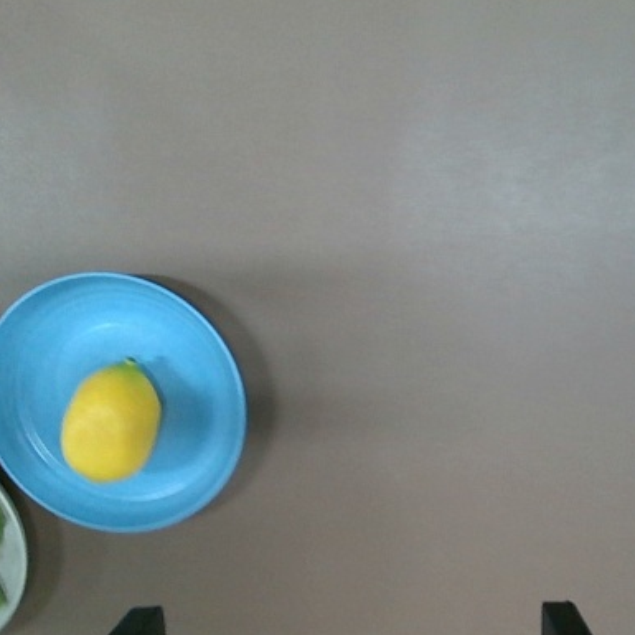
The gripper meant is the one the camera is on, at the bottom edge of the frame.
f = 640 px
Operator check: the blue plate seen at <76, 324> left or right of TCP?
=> left
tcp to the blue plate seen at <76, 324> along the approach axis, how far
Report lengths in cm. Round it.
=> 32 centimetres
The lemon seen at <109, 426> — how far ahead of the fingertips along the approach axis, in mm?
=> 271 millimetres
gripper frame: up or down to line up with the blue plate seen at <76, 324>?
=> up
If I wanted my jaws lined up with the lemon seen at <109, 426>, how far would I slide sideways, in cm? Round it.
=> left 18 centimetres
